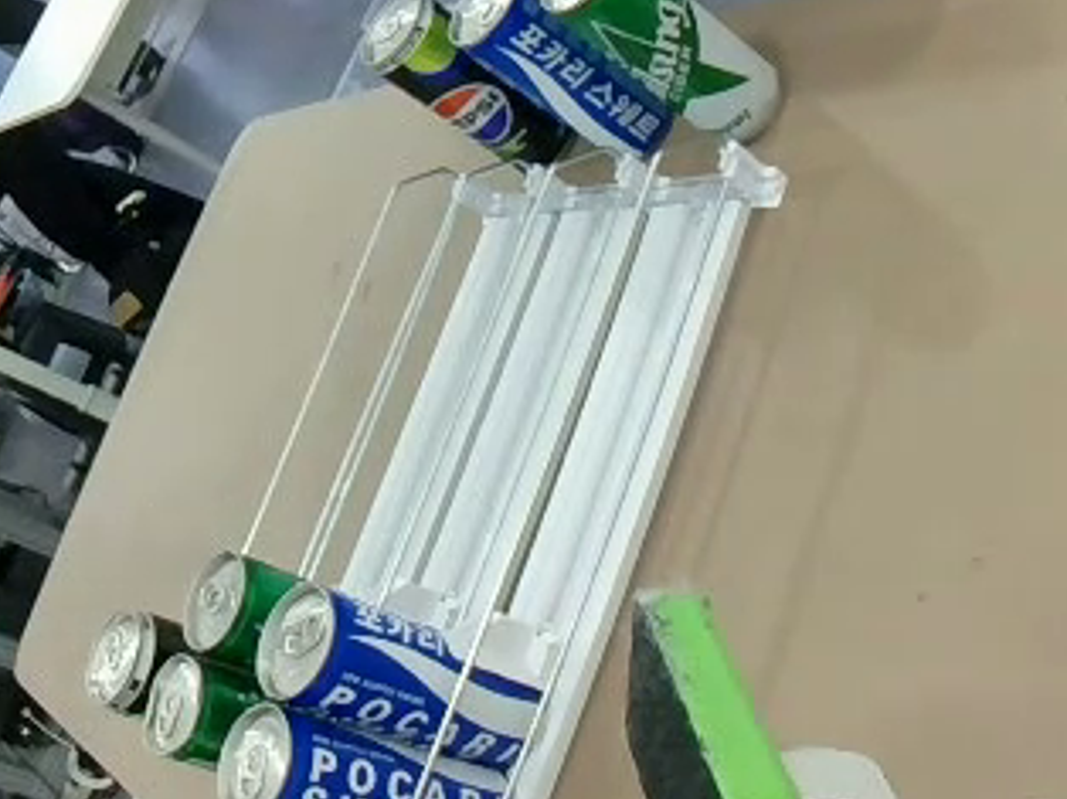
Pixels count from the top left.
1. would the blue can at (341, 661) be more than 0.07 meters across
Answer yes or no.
No.
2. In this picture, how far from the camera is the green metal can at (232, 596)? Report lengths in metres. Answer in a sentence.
It's about 0.570 meters away.
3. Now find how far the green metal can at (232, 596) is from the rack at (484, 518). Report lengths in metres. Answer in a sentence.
It comes to 0.159 meters.
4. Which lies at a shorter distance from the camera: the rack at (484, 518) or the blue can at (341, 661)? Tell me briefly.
The blue can, by the look of it.
